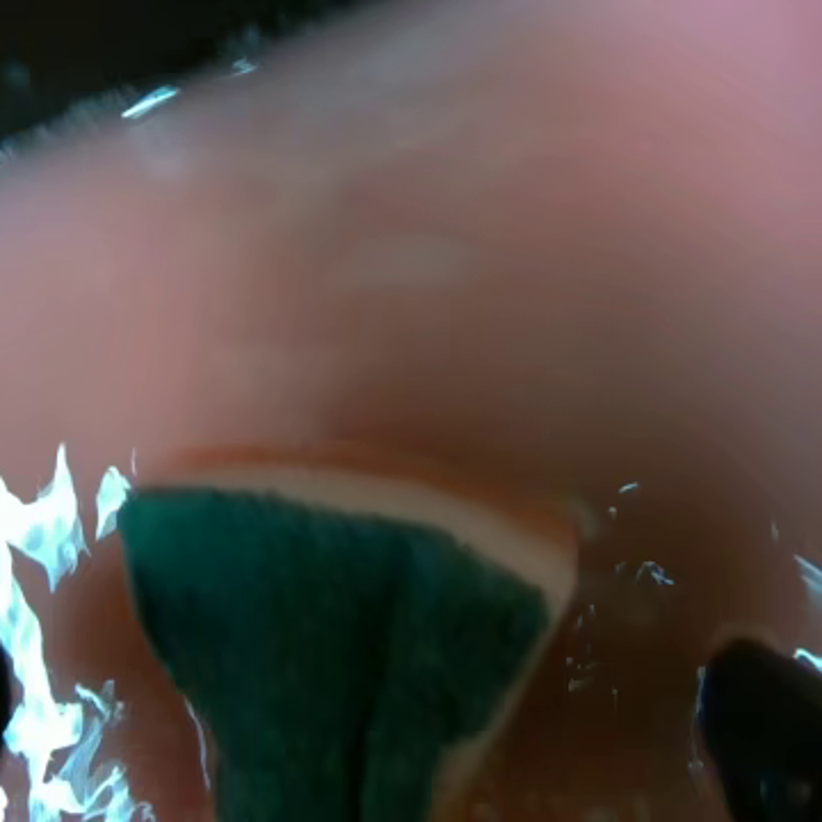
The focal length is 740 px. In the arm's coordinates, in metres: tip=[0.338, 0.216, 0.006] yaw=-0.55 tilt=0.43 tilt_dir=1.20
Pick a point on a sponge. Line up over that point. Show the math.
Sponge: pixel (350, 583)
Spot straight below the gripper: (352, 674)
Error right in the image ≈ 0.001 m
Error up in the image ≈ 0.015 m
Image right, in the arm's axes = (cos(yaw), sin(yaw)) = (cos(-0.55), sin(-0.55)) = (0.853, -0.523)
Image up, in the arm's axes = (-sin(yaw), cos(yaw)) = (0.523, 0.853)
Move = error right × image right + error up × image up = 0.001 × (0.853, -0.523) + 0.015 × (0.523, 0.853) = (0.009, 0.012) m
New position = tip + move = (0.338, 0.216) + (0.009, 0.012) = (0.347, 0.228) m
Length of the move = √(0.009² + 0.012²) = 0.015 m
Lined up before moving (within 0.02 m)? 0.015 < 0.02, so yes
